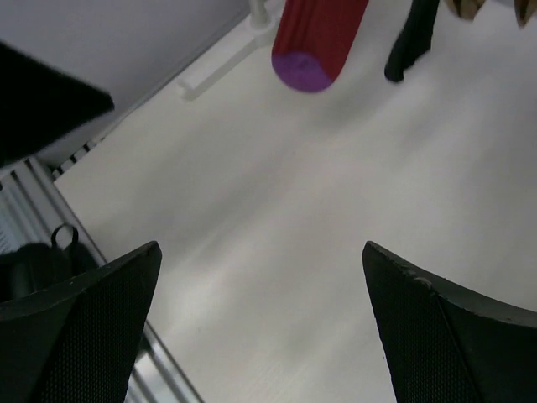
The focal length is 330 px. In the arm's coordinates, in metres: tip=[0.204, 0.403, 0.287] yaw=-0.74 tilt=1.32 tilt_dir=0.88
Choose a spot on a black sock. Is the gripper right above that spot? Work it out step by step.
Black sock: pixel (413, 44)
Where the gripper would land: (306, 316)
Error right in the image ~ 0.108 m
Error up in the image ~ 0.174 m
Image right, in the arm's axes = (cos(yaw), sin(yaw)) = (cos(-0.74), sin(-0.74)) = (0.738, -0.674)
Image up, in the arm's axes = (-sin(yaw), cos(yaw)) = (0.674, 0.738)
Move = error right * image right + error up * image up = 0.108 * (0.738, -0.674) + 0.174 * (0.674, 0.738) = (0.197, 0.056) m
New position = tip + move = (0.204, 0.403) + (0.197, 0.056) = (0.401, 0.459) m
Distance to move = sqrt(0.197**2 + 0.056**2) = 0.205 m
Lined up (within 0.02 m)? 0.205 >= 0.02, so no
